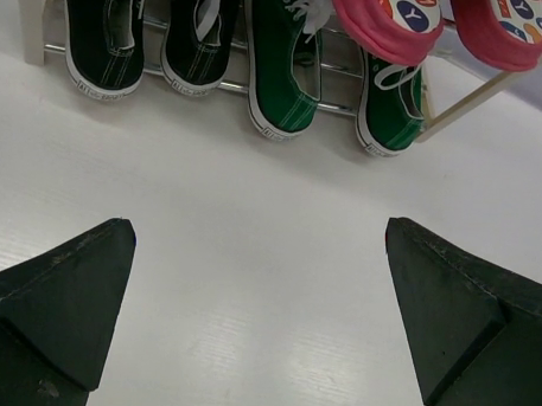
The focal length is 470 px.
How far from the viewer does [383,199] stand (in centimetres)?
54.6

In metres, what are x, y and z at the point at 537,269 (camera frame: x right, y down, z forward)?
(0.354, 0.088, 0.611)

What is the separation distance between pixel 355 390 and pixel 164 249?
0.231 m

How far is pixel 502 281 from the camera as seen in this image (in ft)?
0.299

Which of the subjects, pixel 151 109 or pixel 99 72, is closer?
pixel 99 72

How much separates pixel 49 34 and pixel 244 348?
34.7cm

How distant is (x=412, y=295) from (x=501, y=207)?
1.839 feet

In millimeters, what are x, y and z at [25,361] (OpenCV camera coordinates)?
(-47, 30, 90)

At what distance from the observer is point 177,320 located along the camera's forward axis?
16.43 inches

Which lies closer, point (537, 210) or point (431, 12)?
point (431, 12)

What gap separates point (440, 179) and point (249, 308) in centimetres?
30.8

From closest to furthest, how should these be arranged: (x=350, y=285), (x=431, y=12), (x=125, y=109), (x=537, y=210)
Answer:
(x=431, y=12) → (x=125, y=109) → (x=350, y=285) → (x=537, y=210)

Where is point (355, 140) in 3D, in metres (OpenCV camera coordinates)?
(0.102, -0.076, 0.556)

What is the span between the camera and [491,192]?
24.44 inches

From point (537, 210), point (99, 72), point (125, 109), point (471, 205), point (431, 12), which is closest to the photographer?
point (431, 12)

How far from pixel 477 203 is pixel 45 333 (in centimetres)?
59.9

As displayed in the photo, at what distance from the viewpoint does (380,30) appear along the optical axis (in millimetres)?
311

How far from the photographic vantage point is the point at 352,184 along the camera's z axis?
0.536 meters

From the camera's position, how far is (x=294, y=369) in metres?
0.445

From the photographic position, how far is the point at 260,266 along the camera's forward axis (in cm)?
46.2

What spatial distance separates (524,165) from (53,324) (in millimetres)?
705

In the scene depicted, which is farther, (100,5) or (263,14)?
(263,14)

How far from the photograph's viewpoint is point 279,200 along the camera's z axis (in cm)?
49.3
